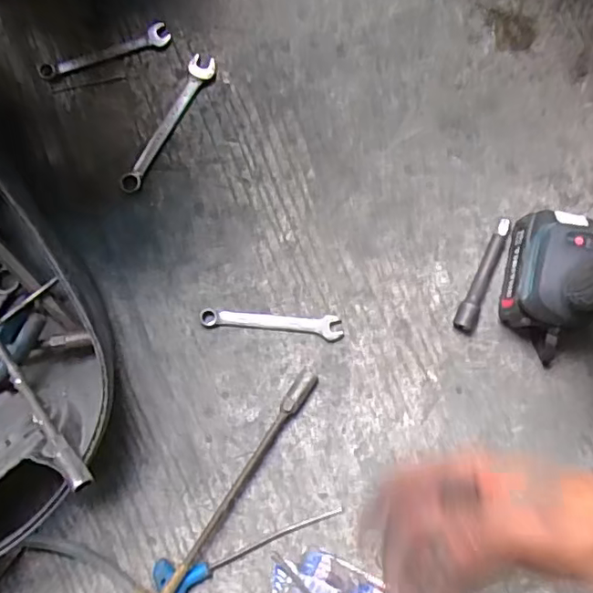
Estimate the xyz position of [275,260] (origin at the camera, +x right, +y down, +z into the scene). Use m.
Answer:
(-0.022, -0.039, 0.605)

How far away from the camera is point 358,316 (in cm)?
59.7

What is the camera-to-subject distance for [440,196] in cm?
60.7

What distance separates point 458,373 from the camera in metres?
0.59

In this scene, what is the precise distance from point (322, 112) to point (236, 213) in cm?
14.7

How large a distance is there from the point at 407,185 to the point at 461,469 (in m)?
0.36

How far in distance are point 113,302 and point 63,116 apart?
0.22 metres

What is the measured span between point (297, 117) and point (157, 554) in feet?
1.62

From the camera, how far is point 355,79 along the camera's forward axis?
24.33 inches

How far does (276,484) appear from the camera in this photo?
59.0cm

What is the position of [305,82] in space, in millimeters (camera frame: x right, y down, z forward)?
(10, -239, 618)

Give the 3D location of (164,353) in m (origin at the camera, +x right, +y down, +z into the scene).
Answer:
(-0.143, 0.062, 0.600)

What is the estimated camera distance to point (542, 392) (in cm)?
59.4

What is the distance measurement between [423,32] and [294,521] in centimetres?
55.4

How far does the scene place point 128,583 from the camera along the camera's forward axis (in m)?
0.59

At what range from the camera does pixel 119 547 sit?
590 millimetres

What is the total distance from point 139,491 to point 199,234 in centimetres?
28.3

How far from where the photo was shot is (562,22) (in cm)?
61.5
